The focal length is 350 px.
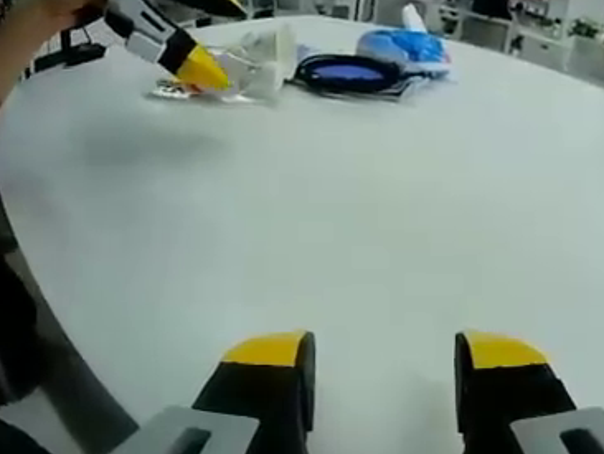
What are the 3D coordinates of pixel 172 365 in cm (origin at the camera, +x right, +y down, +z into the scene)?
(-5.8, 6.1, 13.7)

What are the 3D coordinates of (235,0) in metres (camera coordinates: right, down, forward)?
(-0.082, -0.229, 0.307)

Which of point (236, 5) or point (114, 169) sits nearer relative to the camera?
point (114, 169)

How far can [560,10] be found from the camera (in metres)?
3.417

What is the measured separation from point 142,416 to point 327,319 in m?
0.096

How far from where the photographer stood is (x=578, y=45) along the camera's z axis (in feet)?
6.379

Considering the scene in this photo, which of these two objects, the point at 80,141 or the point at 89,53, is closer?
the point at 80,141

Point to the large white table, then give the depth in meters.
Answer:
(512, 207), 0.228 meters

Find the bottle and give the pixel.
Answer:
[256,61]

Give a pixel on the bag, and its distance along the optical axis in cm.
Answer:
(406, 45), 43.2 cm

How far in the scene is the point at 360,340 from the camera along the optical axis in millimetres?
150

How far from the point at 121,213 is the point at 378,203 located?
17.6 cm

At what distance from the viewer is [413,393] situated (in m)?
0.128

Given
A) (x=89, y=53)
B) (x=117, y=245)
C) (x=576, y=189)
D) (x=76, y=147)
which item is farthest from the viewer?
(x=89, y=53)

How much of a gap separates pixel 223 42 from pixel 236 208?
0.606 metres

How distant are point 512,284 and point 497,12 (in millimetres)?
2906

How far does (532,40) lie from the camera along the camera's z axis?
2256 millimetres

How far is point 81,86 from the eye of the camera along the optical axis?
446mm

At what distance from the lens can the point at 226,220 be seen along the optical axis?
214mm

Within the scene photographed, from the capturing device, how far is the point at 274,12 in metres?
3.252
